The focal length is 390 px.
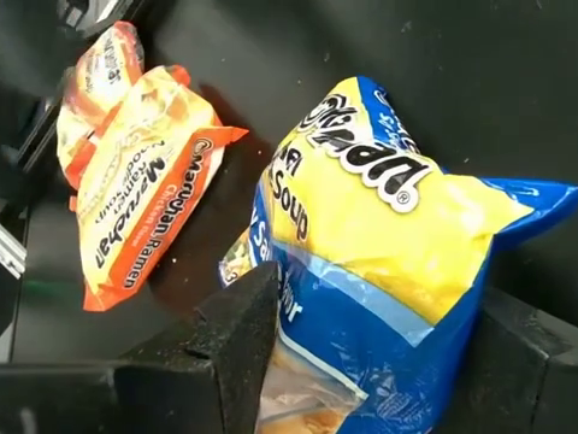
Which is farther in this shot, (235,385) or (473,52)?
(473,52)

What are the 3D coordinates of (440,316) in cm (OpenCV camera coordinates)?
(2.9, 1.9, 7.4)

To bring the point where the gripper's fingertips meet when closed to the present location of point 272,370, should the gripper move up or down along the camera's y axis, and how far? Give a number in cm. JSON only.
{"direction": "down", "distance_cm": 2.2}

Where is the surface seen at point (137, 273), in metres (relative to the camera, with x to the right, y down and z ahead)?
(-0.087, 0.032, 0.236)

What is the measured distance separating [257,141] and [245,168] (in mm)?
16

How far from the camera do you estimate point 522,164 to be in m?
0.116

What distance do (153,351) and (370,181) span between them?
0.055m

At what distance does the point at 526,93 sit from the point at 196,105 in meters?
0.164

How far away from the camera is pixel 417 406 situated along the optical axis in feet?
0.276

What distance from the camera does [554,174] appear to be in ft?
0.356

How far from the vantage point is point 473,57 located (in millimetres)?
138

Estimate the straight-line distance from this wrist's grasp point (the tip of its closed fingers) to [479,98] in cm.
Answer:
7.9

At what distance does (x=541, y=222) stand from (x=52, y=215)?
0.461 metres

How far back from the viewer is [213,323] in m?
0.071

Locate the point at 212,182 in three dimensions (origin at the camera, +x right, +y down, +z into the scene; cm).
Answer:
(-4.4, -2.0, 23.4)

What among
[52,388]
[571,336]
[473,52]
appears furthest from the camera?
[473,52]

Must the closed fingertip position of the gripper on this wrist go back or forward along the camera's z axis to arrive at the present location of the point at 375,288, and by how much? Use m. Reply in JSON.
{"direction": "back", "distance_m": 0.028}

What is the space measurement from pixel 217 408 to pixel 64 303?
32.6 centimetres

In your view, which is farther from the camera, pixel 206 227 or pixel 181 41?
pixel 181 41

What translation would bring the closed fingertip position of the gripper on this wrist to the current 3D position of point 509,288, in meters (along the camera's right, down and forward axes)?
(0.043, 0.003, 0.001)

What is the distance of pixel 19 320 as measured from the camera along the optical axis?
0.406m

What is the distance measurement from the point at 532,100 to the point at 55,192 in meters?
0.457

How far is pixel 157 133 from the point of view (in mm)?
225

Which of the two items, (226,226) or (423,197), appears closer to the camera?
(423,197)

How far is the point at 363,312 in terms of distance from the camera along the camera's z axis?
0.081m

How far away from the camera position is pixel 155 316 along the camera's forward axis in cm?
23.6

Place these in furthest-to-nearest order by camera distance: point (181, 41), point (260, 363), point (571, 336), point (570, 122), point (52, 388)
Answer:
point (181, 41), point (570, 122), point (260, 363), point (571, 336), point (52, 388)
